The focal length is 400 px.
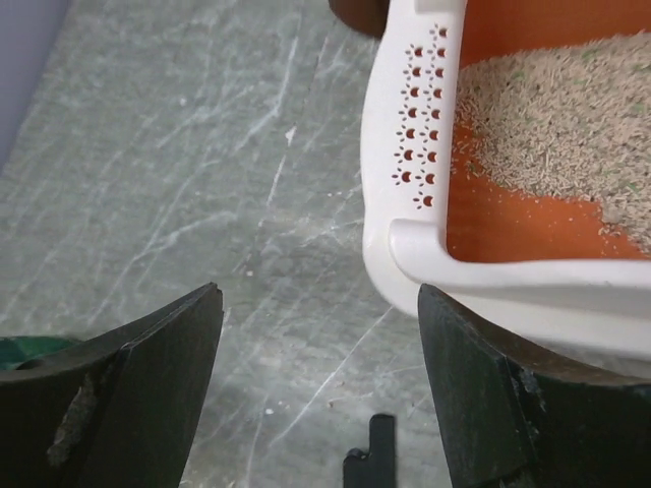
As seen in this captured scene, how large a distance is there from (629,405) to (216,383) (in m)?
0.433

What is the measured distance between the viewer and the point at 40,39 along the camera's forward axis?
671mm

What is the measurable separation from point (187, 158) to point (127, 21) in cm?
27.9

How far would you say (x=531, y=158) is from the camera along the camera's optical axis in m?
0.340

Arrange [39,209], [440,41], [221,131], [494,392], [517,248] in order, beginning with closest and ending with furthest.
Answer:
1. [494,392]
2. [440,41]
3. [517,248]
4. [221,131]
5. [39,209]

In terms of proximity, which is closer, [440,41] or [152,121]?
[440,41]

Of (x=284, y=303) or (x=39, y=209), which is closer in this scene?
(x=284, y=303)

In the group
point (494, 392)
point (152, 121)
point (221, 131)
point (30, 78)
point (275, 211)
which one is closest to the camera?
point (494, 392)

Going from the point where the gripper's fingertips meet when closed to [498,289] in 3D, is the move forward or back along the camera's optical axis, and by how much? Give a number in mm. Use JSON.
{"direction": "forward", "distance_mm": 71}

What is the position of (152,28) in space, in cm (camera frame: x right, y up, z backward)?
(-26.2, 30.9, -57.4)

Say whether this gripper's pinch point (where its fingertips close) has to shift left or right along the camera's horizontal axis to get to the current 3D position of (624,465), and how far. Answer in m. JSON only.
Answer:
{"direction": "right", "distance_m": 0.040}

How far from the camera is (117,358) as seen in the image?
0.259ft

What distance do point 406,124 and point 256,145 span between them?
0.233 m

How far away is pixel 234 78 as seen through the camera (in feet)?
1.633

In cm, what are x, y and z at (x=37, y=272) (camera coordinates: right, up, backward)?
(-42.3, -4.4, -56.5)

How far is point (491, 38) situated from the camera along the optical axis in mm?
346

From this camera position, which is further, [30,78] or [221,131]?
[30,78]

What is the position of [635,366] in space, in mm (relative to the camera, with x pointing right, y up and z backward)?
(228, -94, -298)

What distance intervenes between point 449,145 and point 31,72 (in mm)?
744

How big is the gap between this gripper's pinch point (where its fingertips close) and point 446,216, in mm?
153

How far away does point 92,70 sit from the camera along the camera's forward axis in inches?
23.92

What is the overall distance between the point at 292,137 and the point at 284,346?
227 mm

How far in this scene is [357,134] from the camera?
420 mm

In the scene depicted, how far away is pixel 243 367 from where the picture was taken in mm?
417

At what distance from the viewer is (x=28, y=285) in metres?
0.567

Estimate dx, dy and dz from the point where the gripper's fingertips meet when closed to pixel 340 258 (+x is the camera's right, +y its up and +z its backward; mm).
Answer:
(13, 2, -251)

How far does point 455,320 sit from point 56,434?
0.086 meters
